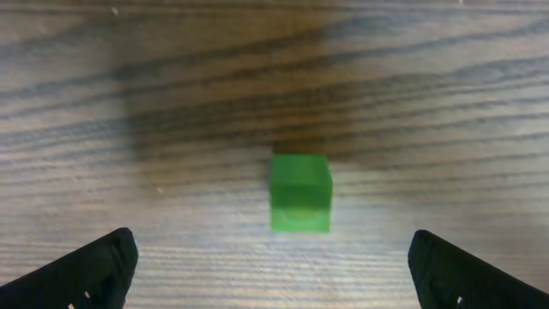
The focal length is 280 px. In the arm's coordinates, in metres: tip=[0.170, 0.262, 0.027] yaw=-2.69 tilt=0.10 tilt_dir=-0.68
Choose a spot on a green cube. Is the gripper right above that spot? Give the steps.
Green cube: pixel (300, 171)
Where the gripper would land: (276, 215)
Offset right in the picture ≈ 0.009 m
Offset up in the picture ≈ 0.014 m
Picture right, in the arm's axes = (cos(yaw), sin(yaw)) = (cos(-2.69), sin(-2.69)) = (-0.900, -0.436)
Picture up, in the arm's axes = (-sin(yaw), cos(yaw)) = (0.436, -0.900)
Move = offset right × picture right + offset up × picture up = 0.009 × (-0.900, -0.436) + 0.014 × (0.436, -0.900) = (-0.002, -0.017) m
New position = tip + move = (0.170, 0.262) + (-0.002, -0.017) = (0.168, 0.245) m
Length of the move = √((-0.002)² + (-0.017)²) = 0.017 m
Lined up (within 0.02 m)? 0.017 < 0.02, so yes
